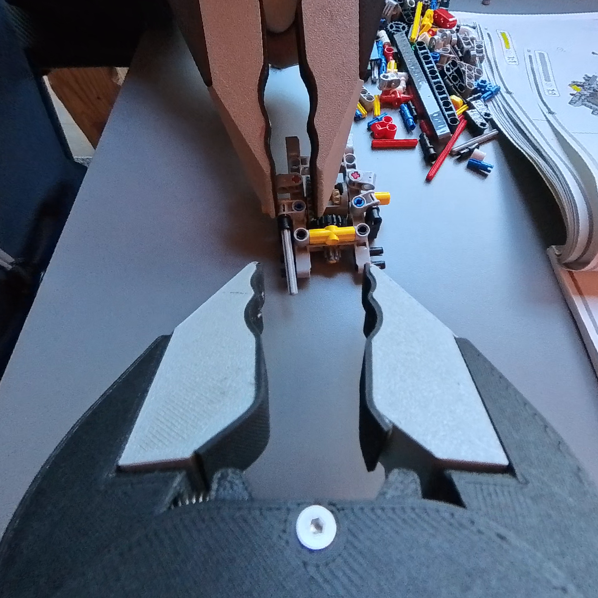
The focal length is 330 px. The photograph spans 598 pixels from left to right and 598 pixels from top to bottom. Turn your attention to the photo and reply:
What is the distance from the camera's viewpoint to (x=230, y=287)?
117 mm

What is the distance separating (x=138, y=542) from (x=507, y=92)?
32.2cm

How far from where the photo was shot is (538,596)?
42 millimetres

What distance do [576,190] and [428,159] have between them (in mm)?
85

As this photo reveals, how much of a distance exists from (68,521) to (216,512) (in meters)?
0.03

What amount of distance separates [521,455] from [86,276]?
0.689 feet

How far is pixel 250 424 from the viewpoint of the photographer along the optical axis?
0.07 metres

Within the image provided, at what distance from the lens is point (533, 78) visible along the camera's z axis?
249 mm

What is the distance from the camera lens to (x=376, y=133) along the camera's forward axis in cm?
22.7

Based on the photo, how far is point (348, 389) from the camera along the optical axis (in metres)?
0.16

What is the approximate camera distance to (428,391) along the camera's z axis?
76 mm

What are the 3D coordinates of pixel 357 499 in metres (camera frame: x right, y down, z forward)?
(0.025, 0.085, 0.140)

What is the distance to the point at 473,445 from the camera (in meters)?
0.06

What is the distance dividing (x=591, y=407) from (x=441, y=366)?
0.13 metres

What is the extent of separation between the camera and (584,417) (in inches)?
5.91

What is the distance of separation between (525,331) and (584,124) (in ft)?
0.49

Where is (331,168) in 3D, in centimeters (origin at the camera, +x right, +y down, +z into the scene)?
(1.7, -6.5, 16.5)

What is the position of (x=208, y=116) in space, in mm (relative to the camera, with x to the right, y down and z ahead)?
(-65, -132, 245)
